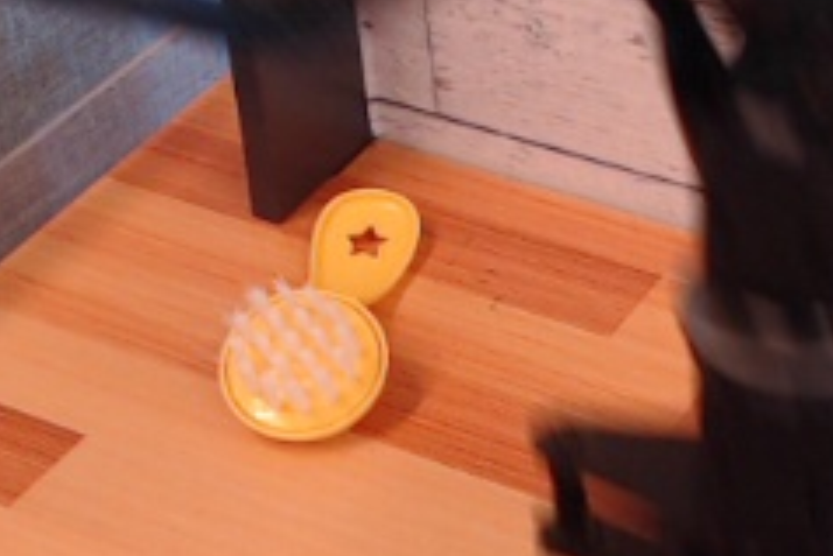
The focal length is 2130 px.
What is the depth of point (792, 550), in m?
0.34
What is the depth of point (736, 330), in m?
0.31
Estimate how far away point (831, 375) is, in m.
0.31
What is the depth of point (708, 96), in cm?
29.5
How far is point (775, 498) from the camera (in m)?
0.34
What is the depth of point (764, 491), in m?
0.34
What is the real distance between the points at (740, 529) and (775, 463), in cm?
1.8
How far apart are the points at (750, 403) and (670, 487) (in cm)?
3.4
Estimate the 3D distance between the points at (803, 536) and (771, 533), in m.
0.006
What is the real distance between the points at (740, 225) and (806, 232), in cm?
1.2
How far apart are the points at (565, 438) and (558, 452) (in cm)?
0.3
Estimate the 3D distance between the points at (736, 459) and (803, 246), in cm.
4.5
